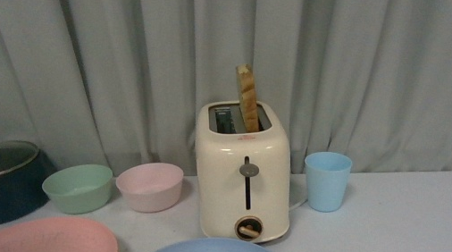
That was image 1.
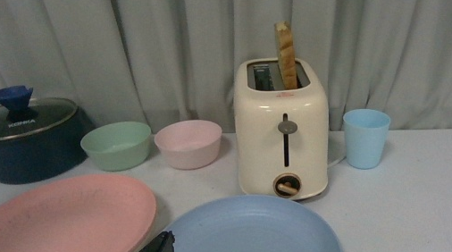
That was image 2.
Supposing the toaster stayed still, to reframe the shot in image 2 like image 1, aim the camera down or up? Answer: up
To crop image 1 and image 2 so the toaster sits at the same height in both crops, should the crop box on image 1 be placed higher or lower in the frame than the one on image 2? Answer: lower
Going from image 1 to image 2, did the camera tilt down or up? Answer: down
